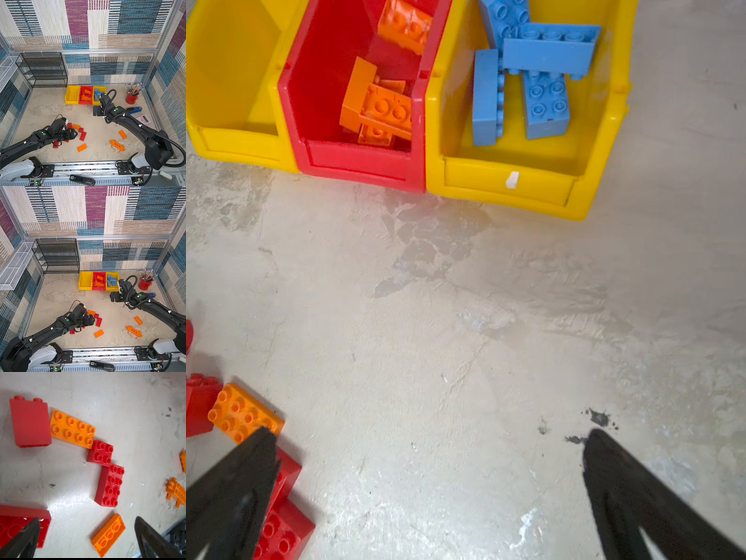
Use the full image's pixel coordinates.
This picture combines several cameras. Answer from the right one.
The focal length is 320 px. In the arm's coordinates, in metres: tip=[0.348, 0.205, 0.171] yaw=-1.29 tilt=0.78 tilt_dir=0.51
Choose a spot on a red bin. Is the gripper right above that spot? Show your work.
Red bin: pixel (356, 157)
Going straight down, the gripper lands at: (471, 406)
Error right in the picture ≈ -0.082 m
Error up in the picture ≈ 0.183 m
Picture right, in the arm's axes = (cos(yaw), sin(yaw)) = (cos(-1.29), sin(-1.29)) = (0.277, -0.961)
Picture up, in the arm's axes = (-sin(yaw), cos(yaw)) = (0.961, 0.277)
Move = error right × picture right + error up × picture up = -0.082 × (0.277, -0.961) + 0.183 × (0.961, 0.277) = (0.153, 0.129) m
New position = tip + move = (0.348, 0.205) + (0.153, 0.129) = (0.501, 0.334) m
Length of the move = √(0.153² + 0.129²) = 0.200 m
Lined up (within 0.02 m)? 0.200 ≥ 0.02, so no
